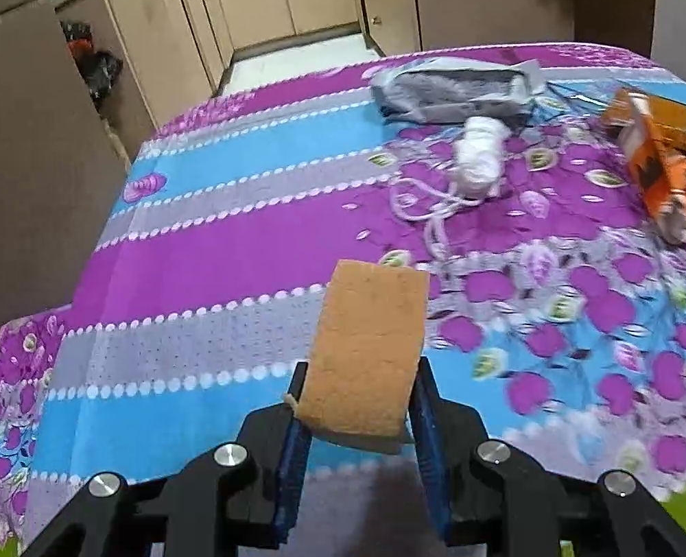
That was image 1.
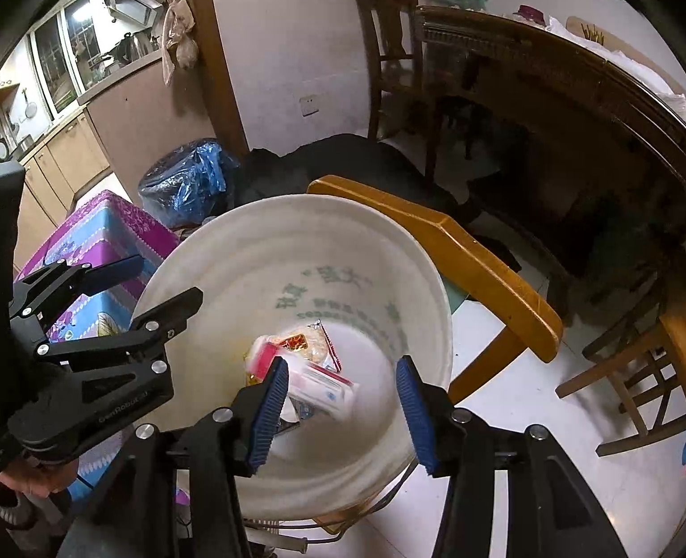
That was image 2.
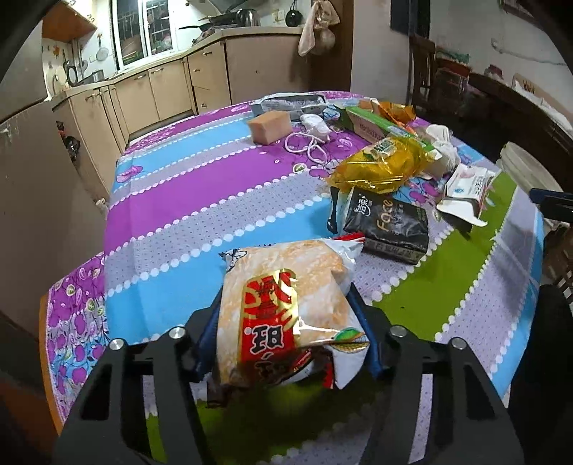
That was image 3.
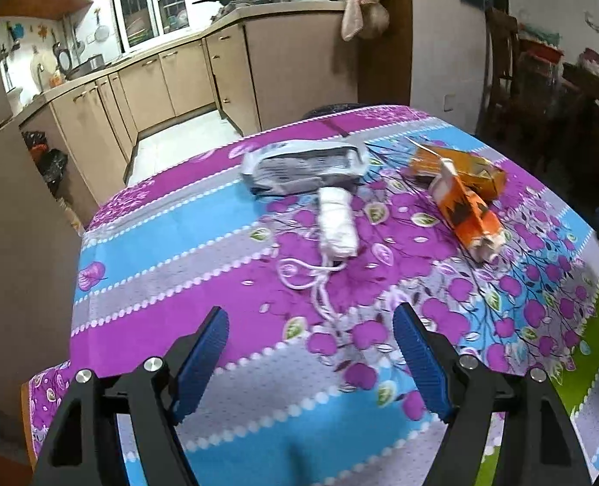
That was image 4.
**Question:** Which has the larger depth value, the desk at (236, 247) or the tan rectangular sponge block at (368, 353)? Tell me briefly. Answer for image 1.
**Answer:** Farther: the desk

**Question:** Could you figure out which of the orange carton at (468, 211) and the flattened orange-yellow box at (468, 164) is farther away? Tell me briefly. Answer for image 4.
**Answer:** Probably the flattened orange-yellow box.

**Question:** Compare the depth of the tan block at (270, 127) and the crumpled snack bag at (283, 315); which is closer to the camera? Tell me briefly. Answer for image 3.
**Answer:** The crumpled snack bag, by the look of it.

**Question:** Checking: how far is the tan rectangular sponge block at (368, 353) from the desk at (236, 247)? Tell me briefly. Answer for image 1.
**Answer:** Straight line: 166 mm.

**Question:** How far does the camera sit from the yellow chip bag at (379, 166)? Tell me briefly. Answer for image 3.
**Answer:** It's 165 mm away.

